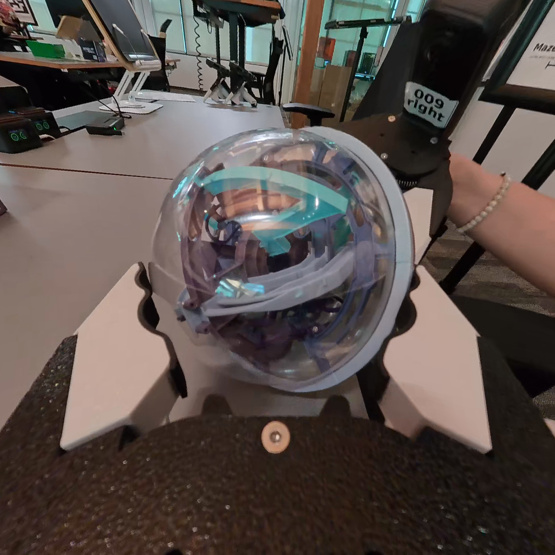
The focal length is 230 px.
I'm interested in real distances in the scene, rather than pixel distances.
What's the as-the-crow-flies distance from the spot at (167, 183) to the spot at (7, 48)? Answer: Close to 378.6 cm.
How much farther than the spot at (486, 533) is the spot at (307, 320) from the camera? Answer: 7.3 cm.
i need the depth for the spot at (103, 7) Answer: 66.9 cm from the camera.
Determine whether the spot at (506, 3) or the spot at (7, 48) is closer to the camera. Answer: The closer one is the spot at (506, 3).
What depth does the camera see the spot at (167, 183) at? Answer: About 43.2 cm from the camera.
Not the pixel distance, the real one: how far is the spot at (307, 320) from the spot at (103, 7)? Answer: It's about 110.1 cm.
distance from the spot at (486, 533) to the spot at (531, 395)? Answer: Approximately 37.2 cm.
Check whether the distance from the camera to the spot at (531, 395) exceeds 70 cm. Answer: no
